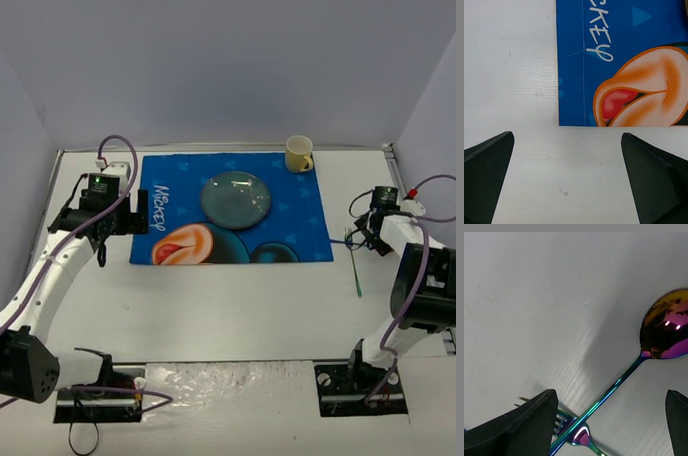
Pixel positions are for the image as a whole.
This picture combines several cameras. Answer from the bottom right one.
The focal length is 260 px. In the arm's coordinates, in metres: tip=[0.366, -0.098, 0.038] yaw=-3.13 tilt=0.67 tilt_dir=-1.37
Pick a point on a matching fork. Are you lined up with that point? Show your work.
Matching fork: pixel (602, 454)
Spot straight below the gripper: (618, 379)
Gap right in the picture ~ -0.013 m
Gap up in the picture ~ -0.060 m
Picture right, in the arm's axes = (cos(yaw), sin(yaw)) = (cos(-3.13), sin(-3.13)) = (-1.000, -0.012)
Picture up, in the arm's axes = (-sin(yaw), cos(yaw)) = (0.012, -1.000)
Move = gap right * picture right + gap up * picture up = -0.013 * (-1.000, -0.012) + (-0.060) * (0.012, -1.000) = (0.012, 0.060) m
Goal = tip + move = (0.366, -0.098) + (0.012, 0.060) = (0.378, -0.038) m
Distance to move = sqrt(0.012**2 + 0.060**2) = 0.061 m
Lined up (within 0.02 m)? 0.061 >= 0.02, so no
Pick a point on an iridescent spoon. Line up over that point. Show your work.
Iridescent spoon: pixel (678, 330)
Spot straight below the gripper: (618, 379)
Gap right in the picture ~ 0.039 m
Gap up in the picture ~ 0.037 m
Picture right, in the arm's axes = (cos(yaw), sin(yaw)) = (cos(-3.13), sin(-3.13)) = (-1.000, -0.012)
Picture up, in the arm's axes = (-sin(yaw), cos(yaw)) = (0.012, -1.000)
Move = gap right * picture right + gap up * picture up = 0.039 * (-1.000, -0.012) + 0.037 * (0.012, -1.000) = (-0.039, -0.037) m
Goal = tip + move = (0.366, -0.098) + (-0.039, -0.037) = (0.327, -0.135) m
Distance to move = sqrt((-0.039)**2 + (-0.037)**2) = 0.054 m
Lined up to begin with (within 0.02 m)? 0.054 >= 0.02, so no
